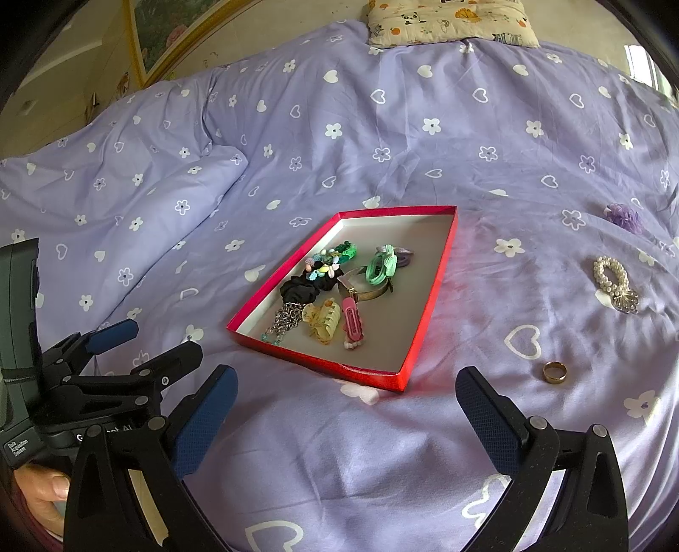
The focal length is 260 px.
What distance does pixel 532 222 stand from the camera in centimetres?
29.8

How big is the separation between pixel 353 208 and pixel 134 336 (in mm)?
424

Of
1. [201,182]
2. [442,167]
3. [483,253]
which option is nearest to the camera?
[483,253]

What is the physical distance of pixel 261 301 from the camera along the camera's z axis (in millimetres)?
323

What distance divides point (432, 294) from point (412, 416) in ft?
0.362

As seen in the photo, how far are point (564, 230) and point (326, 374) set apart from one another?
367 millimetres

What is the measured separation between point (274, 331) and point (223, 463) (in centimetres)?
16.4

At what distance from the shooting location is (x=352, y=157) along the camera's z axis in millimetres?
559

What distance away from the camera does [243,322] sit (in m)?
0.300

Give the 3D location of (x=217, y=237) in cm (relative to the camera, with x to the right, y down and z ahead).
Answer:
(-29.5, -12.4, 54.7)

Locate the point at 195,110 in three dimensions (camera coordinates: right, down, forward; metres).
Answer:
(-0.551, -0.669, 0.672)

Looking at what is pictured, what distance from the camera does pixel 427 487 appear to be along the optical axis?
109mm

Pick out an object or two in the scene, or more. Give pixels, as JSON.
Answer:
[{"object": "pearl bracelet", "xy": [613, 282]}, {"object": "patterned pillow", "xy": [449, 21]}, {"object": "gold ring", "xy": [554, 373]}, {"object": "red tray", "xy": [429, 297]}, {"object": "purple scrunchie", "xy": [624, 218]}]

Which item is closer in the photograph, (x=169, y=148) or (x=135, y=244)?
(x=135, y=244)

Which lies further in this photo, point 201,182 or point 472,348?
point 201,182

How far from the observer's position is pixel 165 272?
19.48 inches

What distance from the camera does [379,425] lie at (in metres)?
0.148

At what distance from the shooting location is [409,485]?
0.371ft
